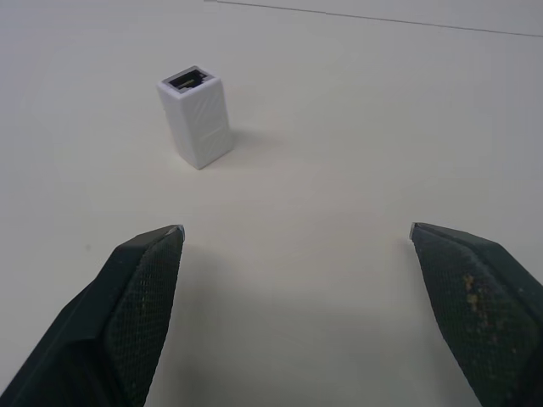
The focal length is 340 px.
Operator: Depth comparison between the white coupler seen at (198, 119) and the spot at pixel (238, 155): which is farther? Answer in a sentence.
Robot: The spot at pixel (238, 155) is farther.
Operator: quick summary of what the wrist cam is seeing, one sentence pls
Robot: Two dark textured gripper fingers are spread apart over a plain pale surface, with a small white block with a socket-like opening in its top standing up ahead of them, left of centre.
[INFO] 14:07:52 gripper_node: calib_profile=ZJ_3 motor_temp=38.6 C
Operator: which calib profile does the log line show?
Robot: ZJ_3
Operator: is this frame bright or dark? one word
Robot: Bright
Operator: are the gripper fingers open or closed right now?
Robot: Open, nothing between them
